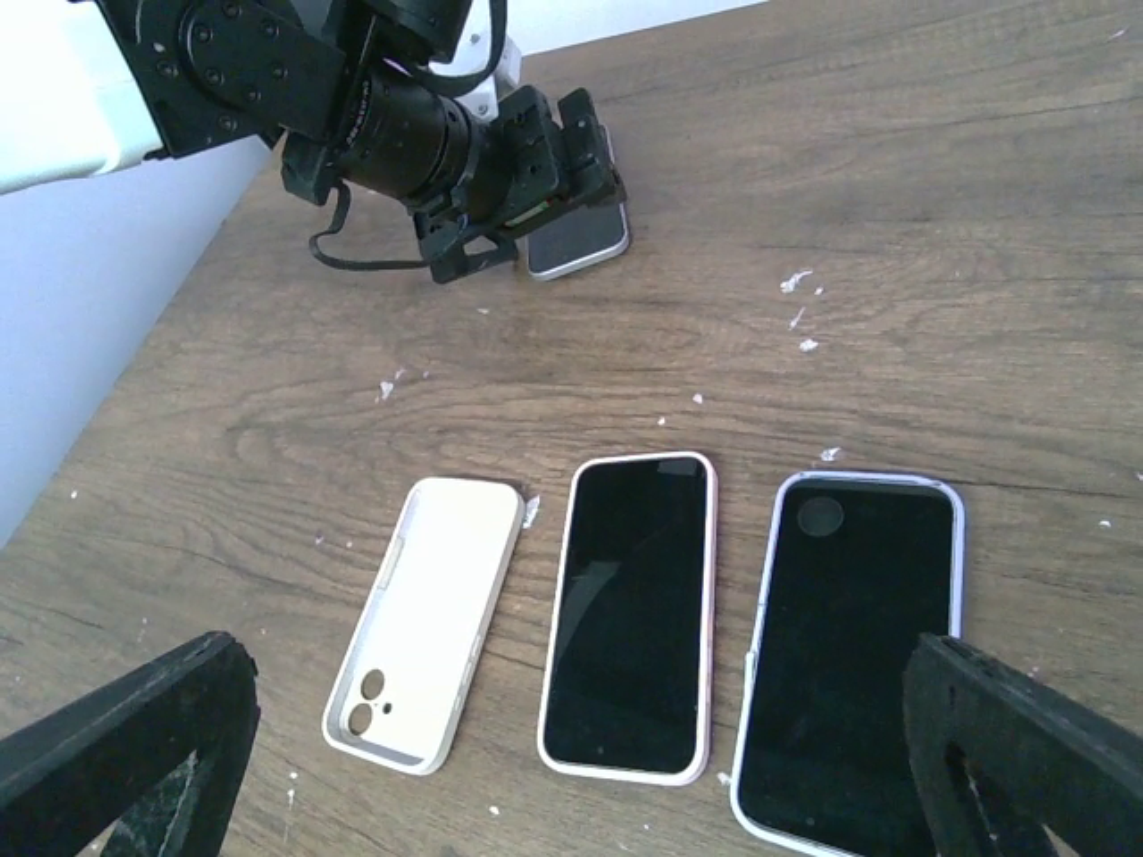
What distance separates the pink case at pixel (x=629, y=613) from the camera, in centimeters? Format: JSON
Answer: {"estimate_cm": 32}
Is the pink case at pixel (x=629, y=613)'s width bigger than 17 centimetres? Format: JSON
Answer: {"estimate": false}
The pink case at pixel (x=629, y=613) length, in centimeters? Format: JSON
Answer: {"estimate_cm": 15}
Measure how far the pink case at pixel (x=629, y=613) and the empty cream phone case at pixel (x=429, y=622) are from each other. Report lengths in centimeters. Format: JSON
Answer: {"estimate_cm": 12}
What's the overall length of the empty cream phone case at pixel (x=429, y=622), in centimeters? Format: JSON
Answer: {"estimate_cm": 15}
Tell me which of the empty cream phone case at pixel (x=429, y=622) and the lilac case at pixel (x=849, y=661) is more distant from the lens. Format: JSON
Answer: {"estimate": "empty cream phone case"}
